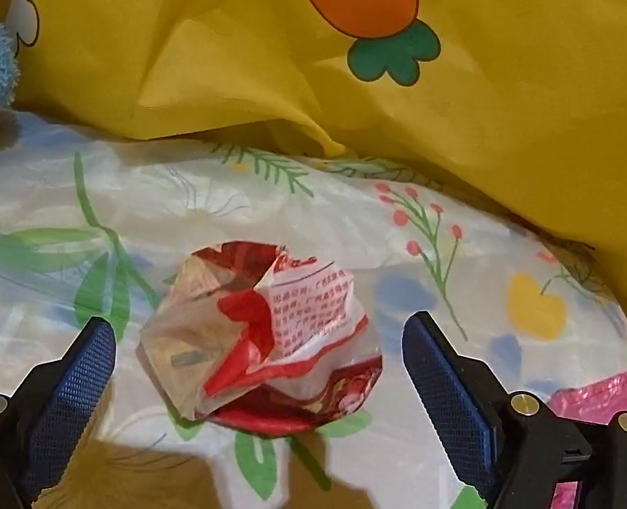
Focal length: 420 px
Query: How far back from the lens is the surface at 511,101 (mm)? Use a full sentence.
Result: Along the camera's viewing axis, the surface at 511,101 is 255 millimetres out.
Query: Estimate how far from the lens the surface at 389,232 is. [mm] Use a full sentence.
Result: The camera sees the surface at 389,232 at a depth of 275 millimetres.
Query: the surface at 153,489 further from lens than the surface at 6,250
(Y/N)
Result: N
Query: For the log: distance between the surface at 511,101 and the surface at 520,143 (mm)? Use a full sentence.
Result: The segment joining the surface at 511,101 and the surface at 520,143 has a length of 33 millimetres.
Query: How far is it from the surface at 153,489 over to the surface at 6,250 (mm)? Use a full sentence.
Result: Going straight from the surface at 153,489 to the surface at 6,250 covers 124 millimetres.
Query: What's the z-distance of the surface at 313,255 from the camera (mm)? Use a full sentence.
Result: From where the picture was taken, the surface at 313,255 is about 244 millimetres away.
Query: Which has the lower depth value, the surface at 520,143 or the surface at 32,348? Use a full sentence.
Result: The surface at 520,143 and the surface at 32,348 differ in depth, and the closer of them is the surface at 32,348.
